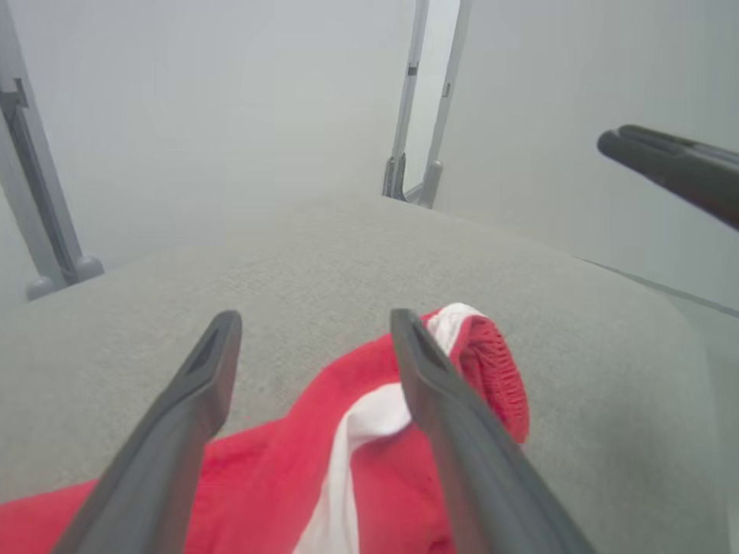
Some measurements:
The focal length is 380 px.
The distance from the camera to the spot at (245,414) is 208 mm.
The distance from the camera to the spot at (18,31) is 404 mm.
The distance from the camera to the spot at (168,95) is 596 mm.
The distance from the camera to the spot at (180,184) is 675 mm.
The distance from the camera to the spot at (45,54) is 436 mm.
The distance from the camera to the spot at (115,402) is 200 mm.
